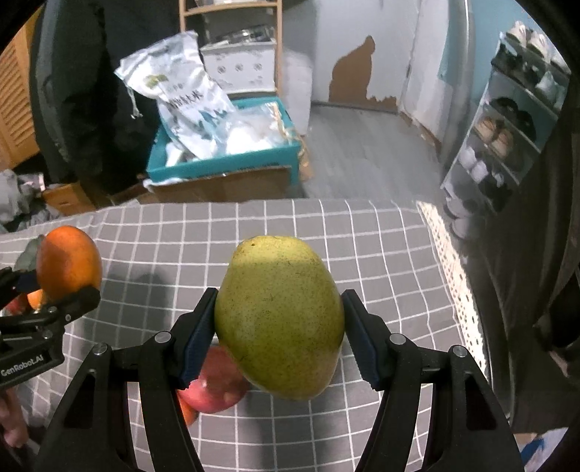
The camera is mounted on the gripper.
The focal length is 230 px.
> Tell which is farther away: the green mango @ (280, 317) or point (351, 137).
Point (351, 137)
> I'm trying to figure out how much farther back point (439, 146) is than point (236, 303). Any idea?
44.0 inches
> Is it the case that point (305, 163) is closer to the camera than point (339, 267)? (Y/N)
N
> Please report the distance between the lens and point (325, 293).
3.5 inches
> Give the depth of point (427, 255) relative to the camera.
11.6 inches
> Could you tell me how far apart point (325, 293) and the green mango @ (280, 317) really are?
0.8 inches
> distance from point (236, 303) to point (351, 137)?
51.3 inches
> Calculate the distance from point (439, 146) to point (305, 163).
49.2 inches
